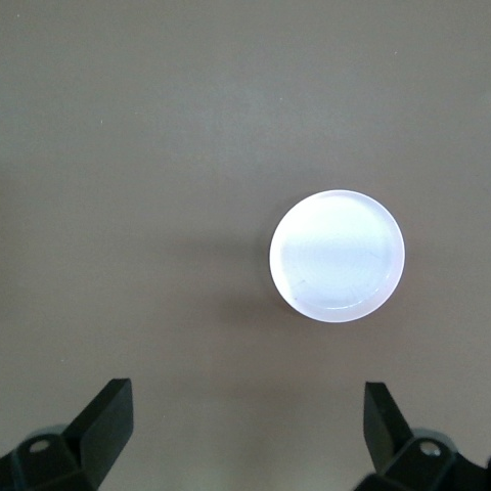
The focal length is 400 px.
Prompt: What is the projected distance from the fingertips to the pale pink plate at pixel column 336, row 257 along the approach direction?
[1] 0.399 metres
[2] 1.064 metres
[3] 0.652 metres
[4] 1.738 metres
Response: 1

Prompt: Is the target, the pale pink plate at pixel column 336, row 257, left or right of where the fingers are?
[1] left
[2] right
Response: 2

